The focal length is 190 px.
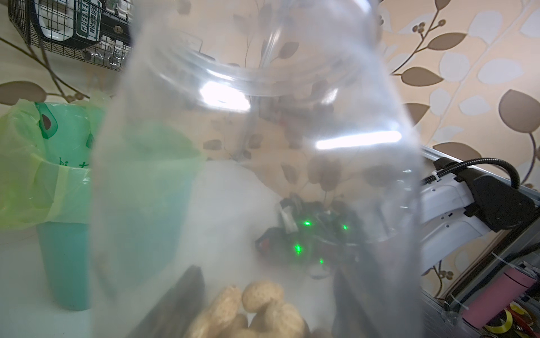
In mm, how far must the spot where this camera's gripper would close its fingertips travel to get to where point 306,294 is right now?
241

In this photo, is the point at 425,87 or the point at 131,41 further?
the point at 425,87

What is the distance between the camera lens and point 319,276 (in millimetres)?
319

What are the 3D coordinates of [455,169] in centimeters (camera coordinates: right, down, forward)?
(36.7, 0.1, 37.0)

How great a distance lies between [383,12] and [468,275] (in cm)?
85.0

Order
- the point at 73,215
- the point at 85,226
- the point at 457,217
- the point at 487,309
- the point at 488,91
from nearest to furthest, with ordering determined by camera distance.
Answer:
the point at 73,215 < the point at 85,226 < the point at 457,217 < the point at 488,91 < the point at 487,309

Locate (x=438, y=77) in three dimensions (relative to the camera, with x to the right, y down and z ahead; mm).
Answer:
(524, -264, 583)

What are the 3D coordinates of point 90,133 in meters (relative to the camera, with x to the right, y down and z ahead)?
(-0.325, -0.059, 0.340)

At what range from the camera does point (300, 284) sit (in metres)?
0.302

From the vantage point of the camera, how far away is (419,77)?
1.997 feet

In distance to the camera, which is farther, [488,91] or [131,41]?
[488,91]

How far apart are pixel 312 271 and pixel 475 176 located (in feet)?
1.071

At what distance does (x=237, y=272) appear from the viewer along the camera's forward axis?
0.895 feet

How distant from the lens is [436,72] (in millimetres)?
584

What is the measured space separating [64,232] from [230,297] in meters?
0.277

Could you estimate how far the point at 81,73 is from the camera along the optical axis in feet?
1.485

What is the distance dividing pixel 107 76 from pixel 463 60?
0.996 meters

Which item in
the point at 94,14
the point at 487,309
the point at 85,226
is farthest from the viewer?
the point at 487,309

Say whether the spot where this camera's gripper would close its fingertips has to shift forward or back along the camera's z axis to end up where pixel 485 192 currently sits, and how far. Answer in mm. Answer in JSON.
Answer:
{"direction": "forward", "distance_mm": 226}

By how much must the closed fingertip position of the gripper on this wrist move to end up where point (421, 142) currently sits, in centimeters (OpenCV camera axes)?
(50.2, -13.0, 52.6)

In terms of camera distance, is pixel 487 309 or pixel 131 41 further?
pixel 487 309

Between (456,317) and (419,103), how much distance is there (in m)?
0.639

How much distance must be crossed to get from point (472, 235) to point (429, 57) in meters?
0.516

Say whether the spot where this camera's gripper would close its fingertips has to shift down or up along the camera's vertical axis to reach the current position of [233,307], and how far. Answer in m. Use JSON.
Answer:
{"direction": "down", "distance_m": 0.108}

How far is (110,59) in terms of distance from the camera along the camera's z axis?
360 millimetres

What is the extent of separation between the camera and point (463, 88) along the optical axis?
55.3 centimetres

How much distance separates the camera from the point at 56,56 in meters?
0.412
